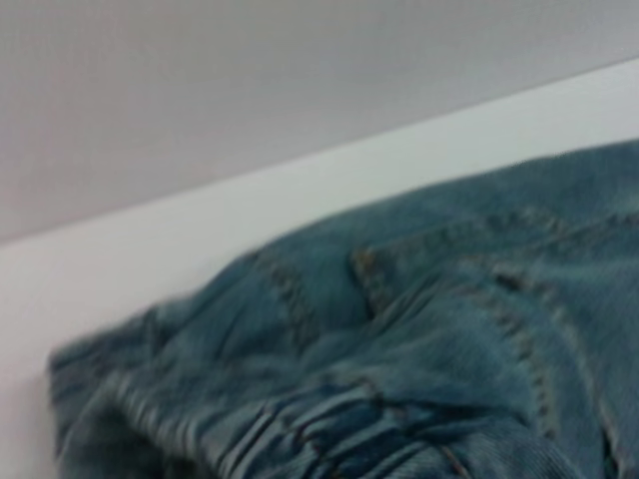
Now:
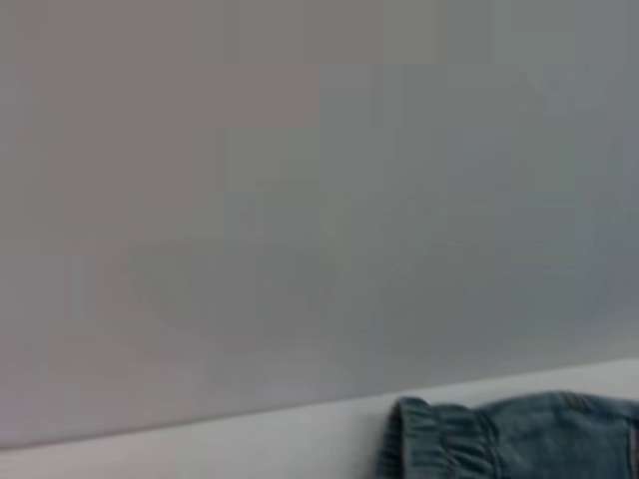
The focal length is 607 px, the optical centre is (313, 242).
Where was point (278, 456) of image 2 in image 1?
[77, 251]
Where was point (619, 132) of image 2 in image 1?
out of view
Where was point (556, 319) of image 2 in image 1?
[346, 77]
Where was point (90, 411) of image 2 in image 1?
out of view
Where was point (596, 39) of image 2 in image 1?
out of view
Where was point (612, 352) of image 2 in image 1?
[416, 109]
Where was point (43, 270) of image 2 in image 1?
out of view
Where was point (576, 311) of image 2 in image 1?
[364, 65]
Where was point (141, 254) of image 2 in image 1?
out of view
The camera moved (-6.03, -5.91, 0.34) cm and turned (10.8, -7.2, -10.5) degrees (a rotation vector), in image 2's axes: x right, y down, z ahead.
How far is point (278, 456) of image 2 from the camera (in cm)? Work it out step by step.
Match in image 1: (77, 251)
Lens distortion: small
Corrected for the turn = (77, 251) rotated by (-10.8, 7.2, 10.5) degrees = (150, 328)
Parallax in x = 150 - 278 = -128 px
Pixels from centre = 150 - 313 = -163 px
Depth = (focal length · move right - pixels from centre · move ahead) / parallax = (607 · (-6.03) - (-163) · 0.34) / (-128) = (-3660.21 - (-55.42)) / (-128) = -3604.79 / (-128) = 28.2 cm
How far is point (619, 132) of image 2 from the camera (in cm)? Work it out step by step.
Match in image 1: out of view, so can't triangulate
Estimated depth ≈ 25.6 cm
